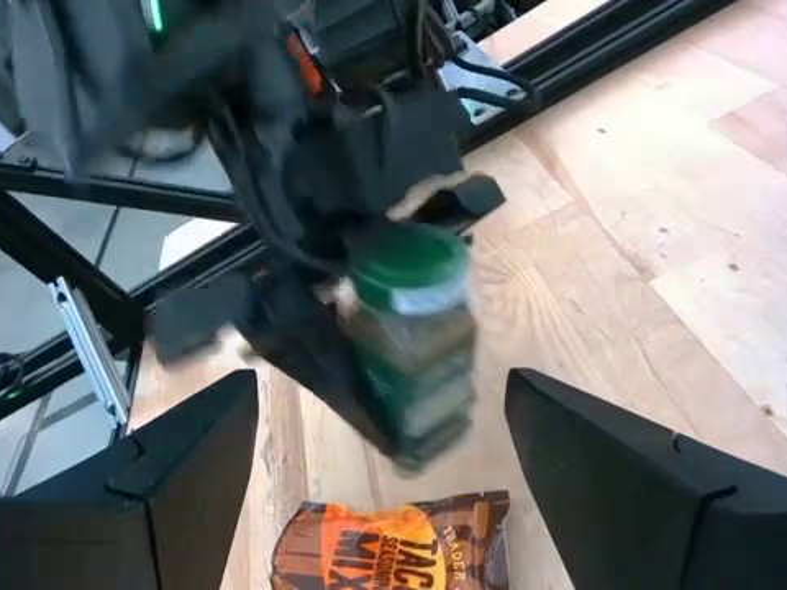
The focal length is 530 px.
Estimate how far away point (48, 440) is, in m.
2.204
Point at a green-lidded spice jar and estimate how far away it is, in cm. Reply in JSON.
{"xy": [412, 325], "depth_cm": 19.5}
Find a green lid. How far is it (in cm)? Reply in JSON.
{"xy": [412, 264], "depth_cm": 19.3}
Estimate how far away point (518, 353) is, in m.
0.316
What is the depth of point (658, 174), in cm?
34.4
